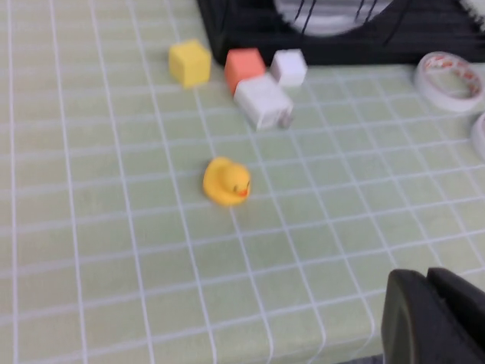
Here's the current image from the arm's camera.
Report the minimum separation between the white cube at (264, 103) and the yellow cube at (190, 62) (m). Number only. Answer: 0.037
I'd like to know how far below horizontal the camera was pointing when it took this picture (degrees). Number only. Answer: 52
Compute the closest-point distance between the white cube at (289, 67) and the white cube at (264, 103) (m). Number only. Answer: 0.022
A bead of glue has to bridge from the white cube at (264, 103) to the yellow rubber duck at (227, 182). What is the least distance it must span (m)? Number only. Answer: 0.075
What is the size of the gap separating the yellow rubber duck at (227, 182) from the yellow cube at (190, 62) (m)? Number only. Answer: 0.120
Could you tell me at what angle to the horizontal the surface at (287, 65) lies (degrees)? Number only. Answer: 8
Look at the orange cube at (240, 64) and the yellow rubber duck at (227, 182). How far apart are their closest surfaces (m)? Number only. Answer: 0.109
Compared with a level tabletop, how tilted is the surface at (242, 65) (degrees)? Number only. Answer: 6
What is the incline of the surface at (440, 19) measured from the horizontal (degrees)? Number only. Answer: 1
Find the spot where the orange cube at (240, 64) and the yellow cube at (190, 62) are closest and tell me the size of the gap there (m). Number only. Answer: 0.018
